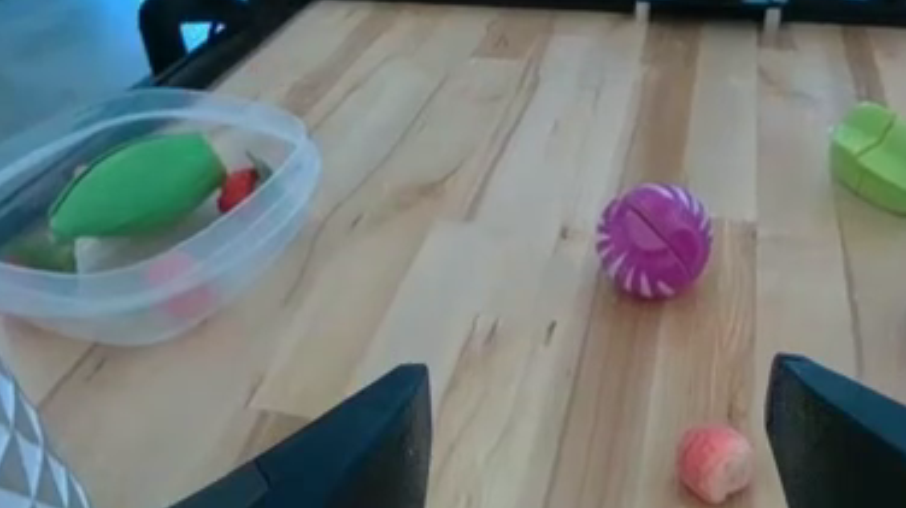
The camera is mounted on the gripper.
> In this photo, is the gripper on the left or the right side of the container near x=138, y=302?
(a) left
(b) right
b
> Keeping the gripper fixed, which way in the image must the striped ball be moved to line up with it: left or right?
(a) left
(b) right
a
